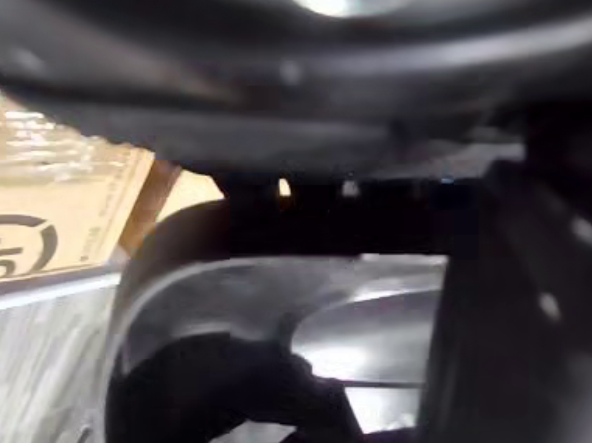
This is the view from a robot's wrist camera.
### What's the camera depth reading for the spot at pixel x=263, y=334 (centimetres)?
The camera is separated from the spot at pixel x=263, y=334 by 14.4 centimetres.

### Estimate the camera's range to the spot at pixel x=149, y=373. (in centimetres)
The spot at pixel x=149, y=373 sits 13.5 centimetres from the camera.

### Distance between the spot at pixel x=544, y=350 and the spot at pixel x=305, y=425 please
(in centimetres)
The vector from the spot at pixel x=544, y=350 to the spot at pixel x=305, y=425 has a length of 12.1 centimetres.

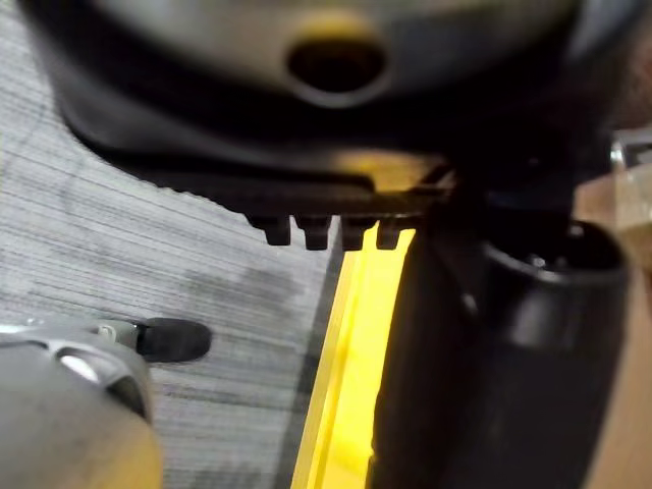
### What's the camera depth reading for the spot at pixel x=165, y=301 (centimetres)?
The camera is separated from the spot at pixel x=165, y=301 by 53.4 centimetres.

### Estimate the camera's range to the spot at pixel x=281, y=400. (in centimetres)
The spot at pixel x=281, y=400 sits 58.9 centimetres from the camera.

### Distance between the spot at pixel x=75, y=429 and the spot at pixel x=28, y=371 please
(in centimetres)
The vector from the spot at pixel x=75, y=429 to the spot at pixel x=28, y=371 has a length of 3.6 centimetres.

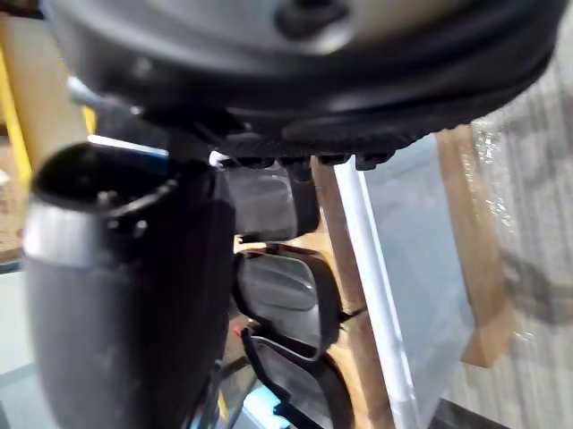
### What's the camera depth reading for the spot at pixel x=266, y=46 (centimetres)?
The camera is separated from the spot at pixel x=266, y=46 by 4.4 centimetres.

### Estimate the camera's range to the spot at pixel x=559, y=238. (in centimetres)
The spot at pixel x=559, y=238 sits 60.1 centimetres from the camera.

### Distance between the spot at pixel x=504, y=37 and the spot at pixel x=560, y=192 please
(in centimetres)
The vector from the spot at pixel x=504, y=37 to the spot at pixel x=560, y=192 has a length of 76.3 centimetres.

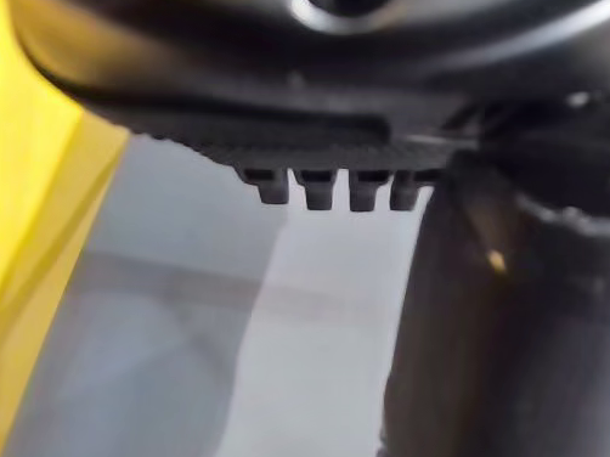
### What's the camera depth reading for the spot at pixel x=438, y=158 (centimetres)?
The camera is separated from the spot at pixel x=438, y=158 by 6.4 centimetres.

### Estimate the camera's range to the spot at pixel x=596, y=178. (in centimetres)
The spot at pixel x=596, y=178 sits 4.6 centimetres from the camera.

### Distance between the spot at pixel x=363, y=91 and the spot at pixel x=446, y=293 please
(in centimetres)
The vector from the spot at pixel x=363, y=91 to the spot at pixel x=446, y=293 has a length of 3.3 centimetres.

